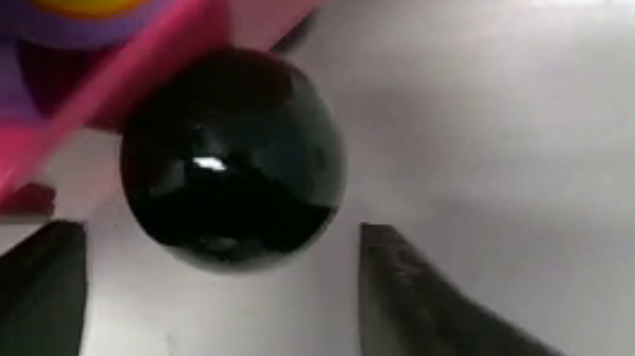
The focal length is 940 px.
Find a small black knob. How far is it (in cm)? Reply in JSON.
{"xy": [230, 158], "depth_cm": 12.0}
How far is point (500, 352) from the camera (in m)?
0.091
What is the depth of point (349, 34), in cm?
21.5
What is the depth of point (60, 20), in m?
0.112
